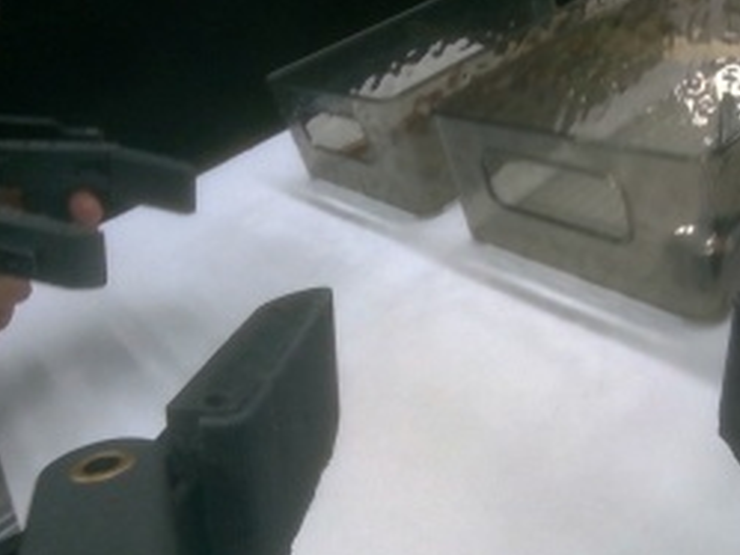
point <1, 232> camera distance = 25.4 cm.
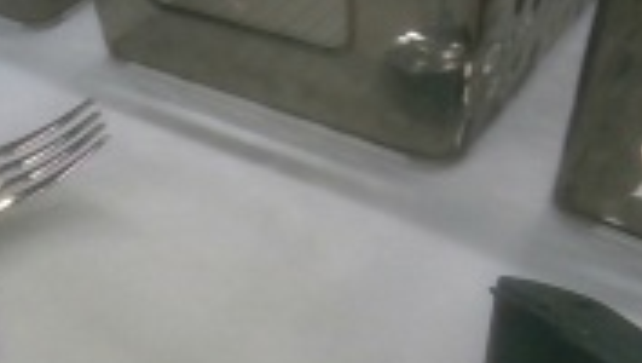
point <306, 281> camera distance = 22.4 cm.
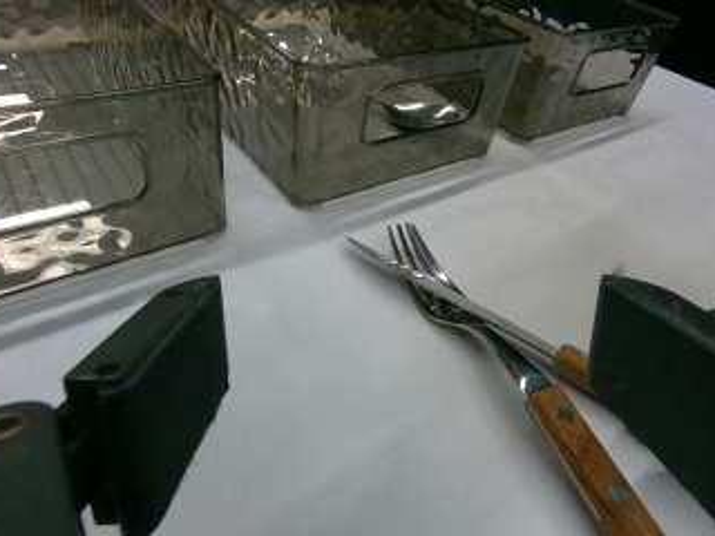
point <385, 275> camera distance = 22.9 cm.
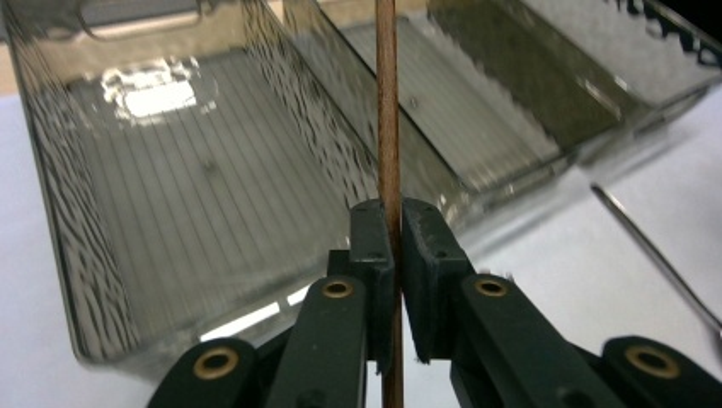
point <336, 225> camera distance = 26.5 cm.
